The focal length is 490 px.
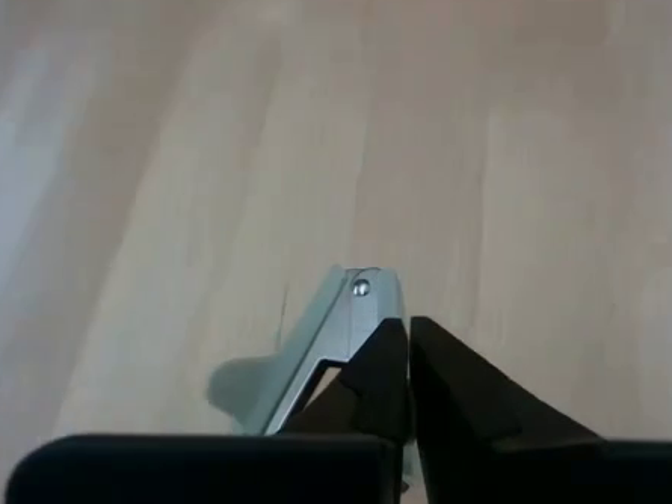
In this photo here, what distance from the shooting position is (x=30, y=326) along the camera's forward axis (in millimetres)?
192

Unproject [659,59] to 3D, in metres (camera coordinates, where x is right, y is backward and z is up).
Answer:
(0.128, -0.186, 0.076)

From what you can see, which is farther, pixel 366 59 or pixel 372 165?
pixel 366 59

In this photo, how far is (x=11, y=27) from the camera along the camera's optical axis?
0.276m

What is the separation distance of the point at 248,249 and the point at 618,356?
0.132m

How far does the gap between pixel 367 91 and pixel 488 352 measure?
0.119 m

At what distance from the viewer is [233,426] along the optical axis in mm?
161

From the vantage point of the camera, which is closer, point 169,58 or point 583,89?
point 583,89

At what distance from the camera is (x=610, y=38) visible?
0.195 m

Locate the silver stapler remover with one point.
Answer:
[352,313]

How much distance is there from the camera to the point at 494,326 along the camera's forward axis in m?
0.158

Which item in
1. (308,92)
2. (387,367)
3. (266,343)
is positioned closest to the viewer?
(387,367)

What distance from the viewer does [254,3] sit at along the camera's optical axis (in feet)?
0.805

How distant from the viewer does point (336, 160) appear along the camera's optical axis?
0.196m

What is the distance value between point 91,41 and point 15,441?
19.5 centimetres

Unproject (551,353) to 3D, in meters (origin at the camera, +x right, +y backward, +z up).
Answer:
(0.068, -0.150, -0.032)

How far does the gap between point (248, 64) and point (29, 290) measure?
0.135 m

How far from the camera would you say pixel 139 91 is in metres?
0.235
